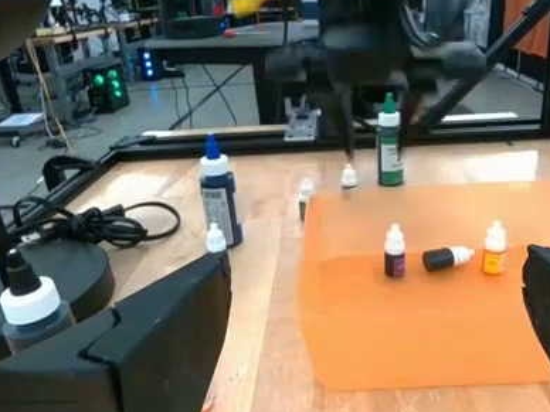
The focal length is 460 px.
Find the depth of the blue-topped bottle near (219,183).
45.2 cm
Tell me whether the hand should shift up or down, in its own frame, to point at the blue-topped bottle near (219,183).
down
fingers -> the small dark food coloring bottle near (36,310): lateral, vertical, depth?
16.9 cm left, 9.4 cm down, 10.8 cm forward
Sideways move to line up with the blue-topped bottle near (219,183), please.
12.2 cm left
